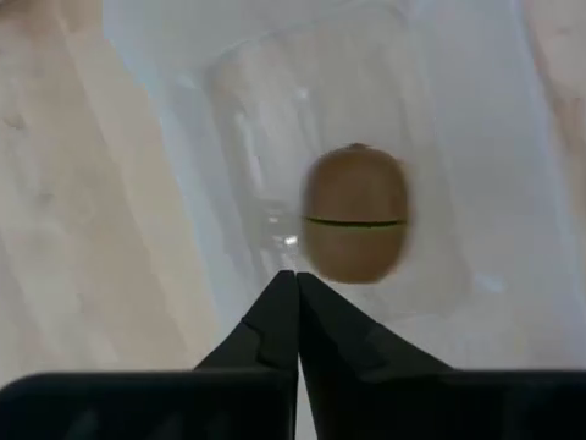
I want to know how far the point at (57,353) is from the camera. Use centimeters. It's roughly 25 cm from the lens.
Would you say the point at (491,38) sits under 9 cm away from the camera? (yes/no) No
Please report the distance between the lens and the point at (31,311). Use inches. 10 in.
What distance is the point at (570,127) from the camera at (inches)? About 8 in.
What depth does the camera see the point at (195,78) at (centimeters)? About 22 cm.
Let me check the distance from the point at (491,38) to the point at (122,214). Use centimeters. My estimate is 22 cm.
